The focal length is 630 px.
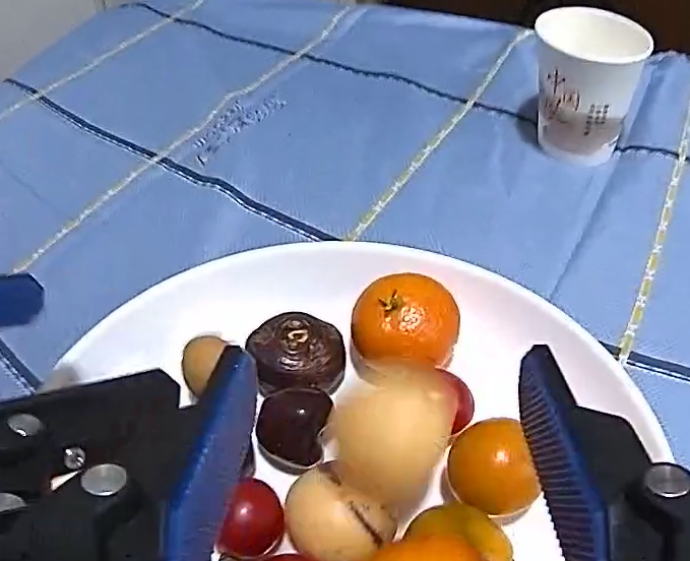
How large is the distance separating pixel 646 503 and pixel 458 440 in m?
0.15

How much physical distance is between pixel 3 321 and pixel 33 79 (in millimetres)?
379

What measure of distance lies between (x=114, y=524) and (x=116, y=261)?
0.29 metres

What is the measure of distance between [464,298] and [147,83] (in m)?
0.34

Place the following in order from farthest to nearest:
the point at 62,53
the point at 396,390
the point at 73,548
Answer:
the point at 62,53, the point at 396,390, the point at 73,548

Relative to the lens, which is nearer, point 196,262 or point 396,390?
point 396,390

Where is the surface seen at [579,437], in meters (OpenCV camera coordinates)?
(0.037, 0.026, 0.093)

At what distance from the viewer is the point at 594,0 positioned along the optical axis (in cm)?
101.6

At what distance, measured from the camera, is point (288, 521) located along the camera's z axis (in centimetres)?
20.9

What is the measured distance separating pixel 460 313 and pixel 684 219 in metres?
0.17

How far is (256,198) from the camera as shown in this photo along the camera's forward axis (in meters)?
0.37

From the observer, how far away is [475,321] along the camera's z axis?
0.27 metres

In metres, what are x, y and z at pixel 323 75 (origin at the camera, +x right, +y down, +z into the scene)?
(-0.018, -0.157, 0.465)

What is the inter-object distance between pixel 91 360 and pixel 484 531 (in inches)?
6.78

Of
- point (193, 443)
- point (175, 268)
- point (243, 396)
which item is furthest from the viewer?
point (175, 268)

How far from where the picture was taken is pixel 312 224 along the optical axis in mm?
354

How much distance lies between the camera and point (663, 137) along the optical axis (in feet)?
1.24

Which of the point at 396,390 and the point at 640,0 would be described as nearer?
the point at 396,390

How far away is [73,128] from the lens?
436mm

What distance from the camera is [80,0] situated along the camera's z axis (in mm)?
1331

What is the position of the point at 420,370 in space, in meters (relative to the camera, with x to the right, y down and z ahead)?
(0.030, 0.037, 0.252)

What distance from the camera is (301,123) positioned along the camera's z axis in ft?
1.38

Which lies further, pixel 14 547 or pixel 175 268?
pixel 175 268
